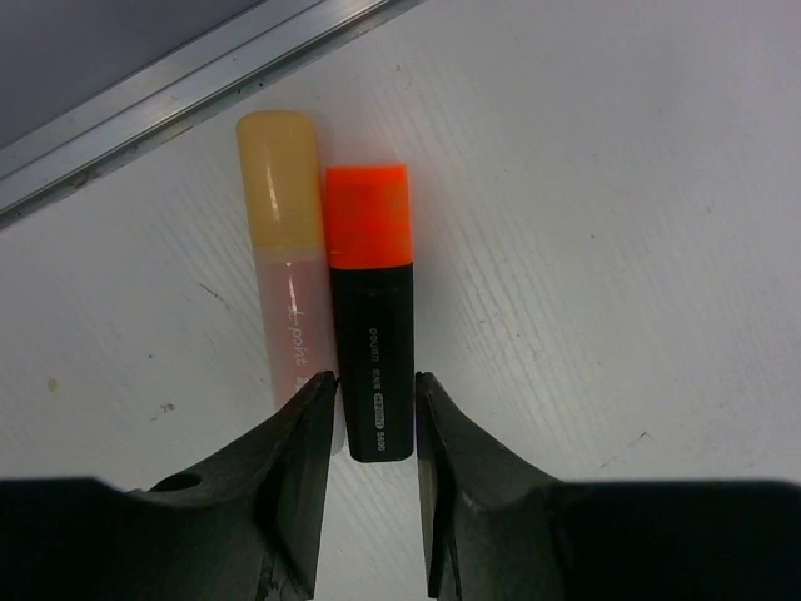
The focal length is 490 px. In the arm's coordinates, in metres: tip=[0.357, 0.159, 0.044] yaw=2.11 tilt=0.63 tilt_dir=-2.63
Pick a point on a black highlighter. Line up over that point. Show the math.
Black highlighter: pixel (373, 339)
Going straight down, the gripper lands at: (382, 365)
Error right in the picture ≈ -0.004 m
Error up in the picture ≈ 0.009 m
Picture right, in the arm's axes = (cos(yaw), sin(yaw)) = (cos(2.11), sin(2.11)) = (-0.513, 0.858)
Picture up, in the arm's axes = (-sin(yaw), cos(yaw)) = (-0.858, -0.513)
Move = error right × picture right + error up × picture up = -0.004 × (-0.513, 0.858) + 0.009 × (-0.858, -0.513) = (-0.006, -0.008) m
Goal = tip + move = (0.357, 0.159) + (-0.006, -0.008) = (0.351, 0.151) m
Distance to move = √((-0.006)² + (-0.008)²) = 0.010 m
Lined up to begin with (within 0.02 m)? 0.010 < 0.02, so yes
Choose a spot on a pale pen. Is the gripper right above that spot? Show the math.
Pale pen: pixel (285, 302)
Going straight down, the gripper lands at: (382, 365)
Error right in the picture ≈ -0.032 m
Error up in the picture ≈ 0.023 m
Picture right, in the arm's axes = (cos(yaw), sin(yaw)) = (cos(2.11), sin(2.11)) = (-0.513, 0.858)
Picture up, in the arm's axes = (-sin(yaw), cos(yaw)) = (-0.858, -0.513)
Move = error right × picture right + error up × picture up = -0.032 × (-0.513, 0.858) + 0.023 × (-0.858, -0.513) = (-0.003, -0.039) m
Goal = tip + move = (0.357, 0.159) + (-0.003, -0.039) = (0.354, 0.120) m
Distance to move = √((-0.003)² + (-0.039)²) = 0.039 m
Lined up (within 0.02 m)? 0.039 ≥ 0.02, so no
